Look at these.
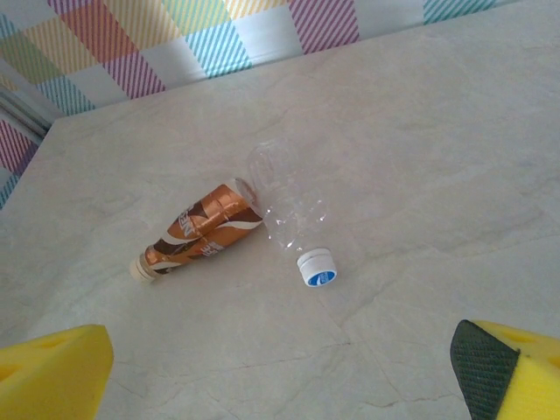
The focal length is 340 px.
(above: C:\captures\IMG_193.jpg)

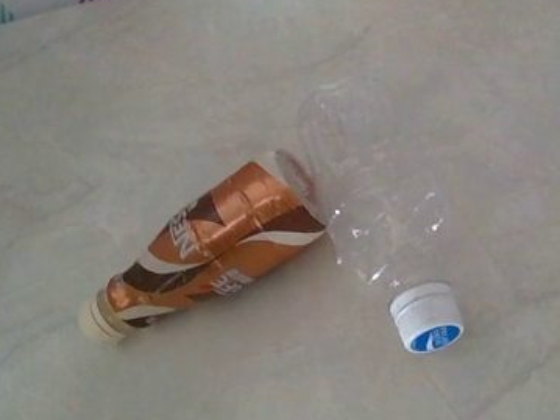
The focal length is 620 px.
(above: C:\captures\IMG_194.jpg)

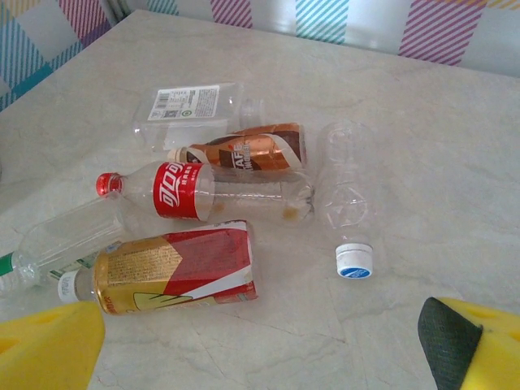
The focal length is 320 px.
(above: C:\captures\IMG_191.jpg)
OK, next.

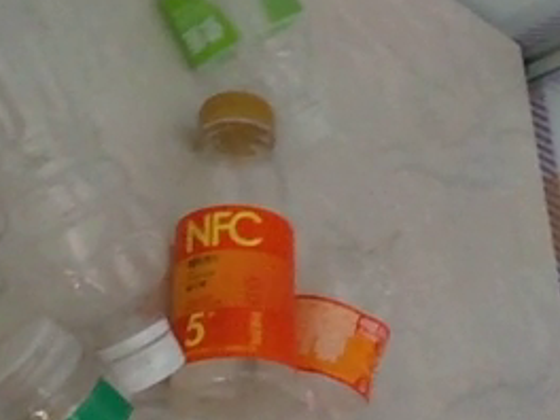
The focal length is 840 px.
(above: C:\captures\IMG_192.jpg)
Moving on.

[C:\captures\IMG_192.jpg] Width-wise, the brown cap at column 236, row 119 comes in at 39mm.
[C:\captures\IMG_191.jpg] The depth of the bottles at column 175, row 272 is 263mm.
